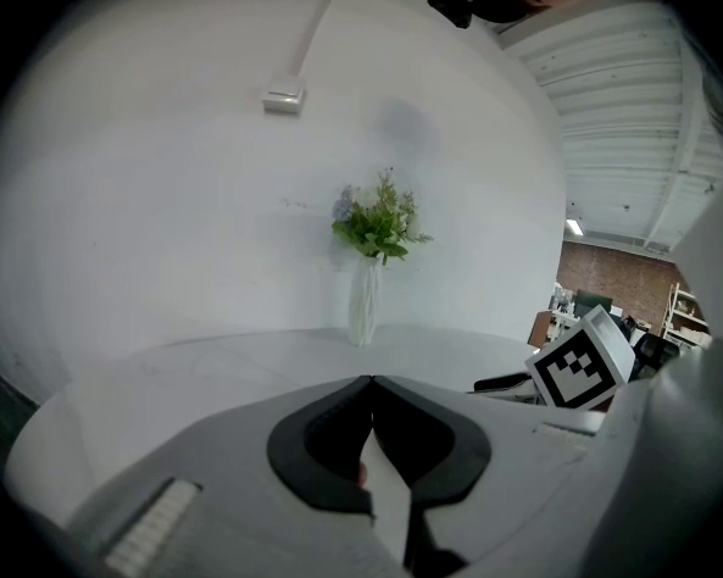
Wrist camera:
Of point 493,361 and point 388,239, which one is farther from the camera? When point 388,239 and point 493,361 are compared by camera distance, the farther is point 493,361.
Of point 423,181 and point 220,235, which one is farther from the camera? When point 220,235 and point 423,181 are compared by camera distance, the farther is point 423,181.
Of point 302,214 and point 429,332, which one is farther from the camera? When point 429,332 and point 302,214 are compared by camera distance, the farther is point 429,332.
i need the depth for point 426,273 Point 426,273 has a depth from the camera of 56.6 cm.
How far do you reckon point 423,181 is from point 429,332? Taking depth into account, point 423,181 and point 429,332 are 46.3 cm apart.
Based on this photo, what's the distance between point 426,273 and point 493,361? Measured point to point, point 426,273 and point 493,361 are 32.3 cm apart.
